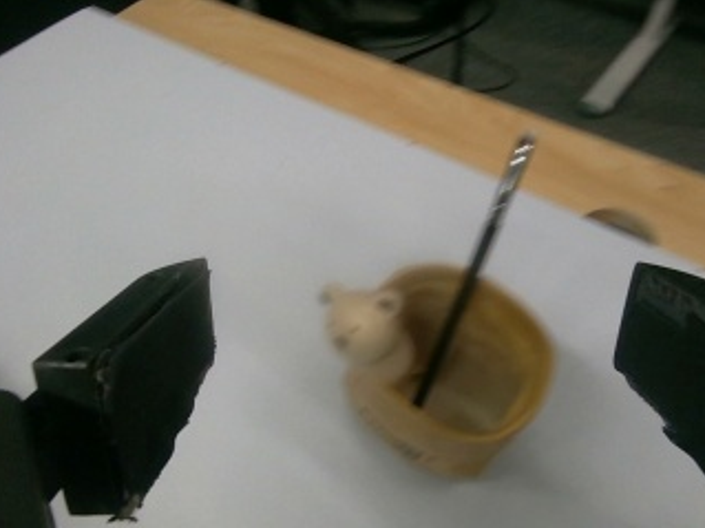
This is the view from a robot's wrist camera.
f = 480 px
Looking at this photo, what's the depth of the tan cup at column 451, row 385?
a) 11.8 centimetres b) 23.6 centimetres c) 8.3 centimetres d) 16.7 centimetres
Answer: b) 23.6 centimetres
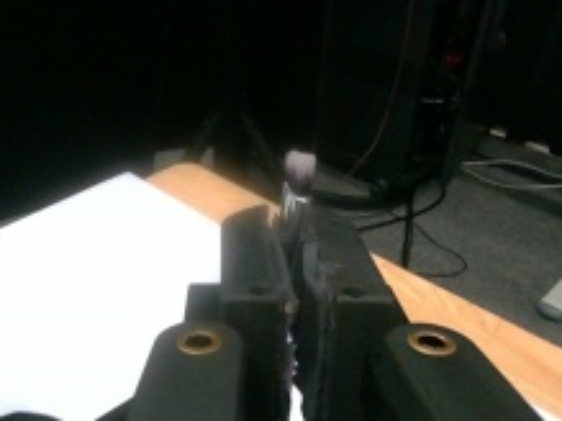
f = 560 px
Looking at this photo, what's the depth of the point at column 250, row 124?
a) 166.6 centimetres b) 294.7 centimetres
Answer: a) 166.6 centimetres
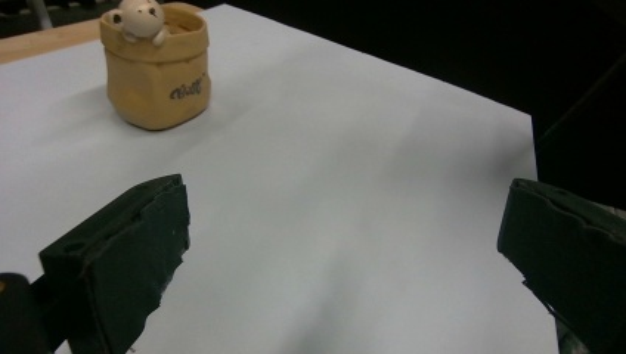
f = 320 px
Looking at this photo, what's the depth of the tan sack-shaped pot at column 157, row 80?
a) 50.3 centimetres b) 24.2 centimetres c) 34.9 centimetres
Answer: b) 24.2 centimetres
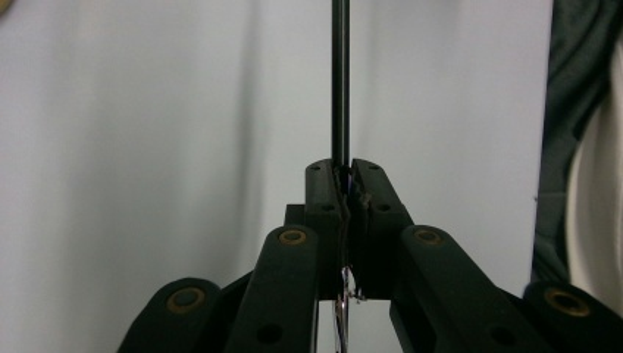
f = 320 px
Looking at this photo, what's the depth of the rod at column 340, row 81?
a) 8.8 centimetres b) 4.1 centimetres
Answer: a) 8.8 centimetres
